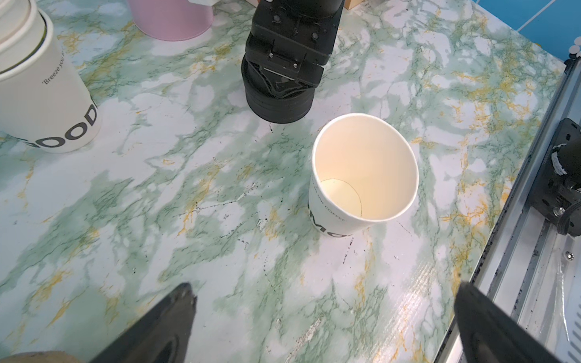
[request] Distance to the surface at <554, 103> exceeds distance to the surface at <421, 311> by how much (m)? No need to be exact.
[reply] About 0.13 meters.
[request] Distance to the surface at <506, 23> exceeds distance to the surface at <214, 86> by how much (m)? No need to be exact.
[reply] About 0.13 meters.
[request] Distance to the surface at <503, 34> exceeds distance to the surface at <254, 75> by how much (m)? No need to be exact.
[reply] About 0.17 meters.
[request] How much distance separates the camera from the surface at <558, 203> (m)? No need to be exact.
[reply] About 0.32 meters.
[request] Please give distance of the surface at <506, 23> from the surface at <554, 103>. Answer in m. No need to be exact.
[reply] About 0.20 meters.
